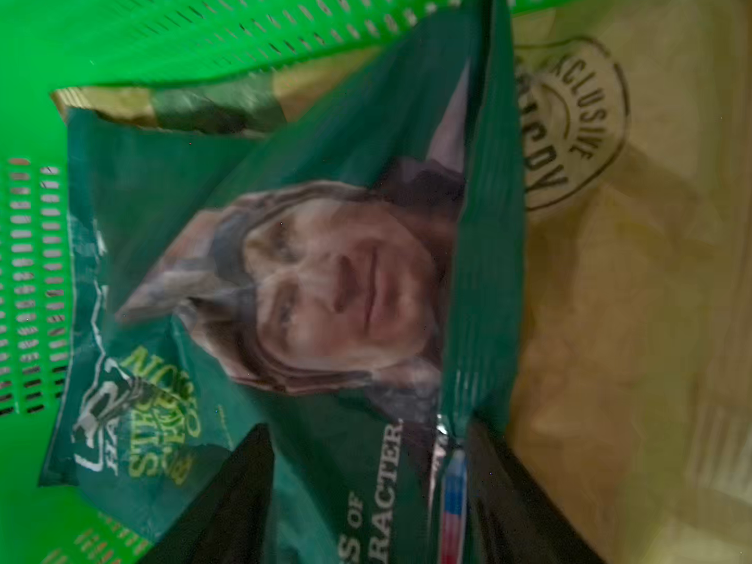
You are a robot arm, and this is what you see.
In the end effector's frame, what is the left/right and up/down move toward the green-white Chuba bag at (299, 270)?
2 centimetres to the left and 4 centimetres up
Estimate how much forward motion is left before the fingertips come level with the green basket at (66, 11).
approx. 9 centimetres
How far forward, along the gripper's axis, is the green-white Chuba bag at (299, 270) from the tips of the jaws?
approx. 3 centimetres
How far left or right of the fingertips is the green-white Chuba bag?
2 centimetres to the left
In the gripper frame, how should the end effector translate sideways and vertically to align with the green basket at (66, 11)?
12 centimetres to the left and 10 centimetres up
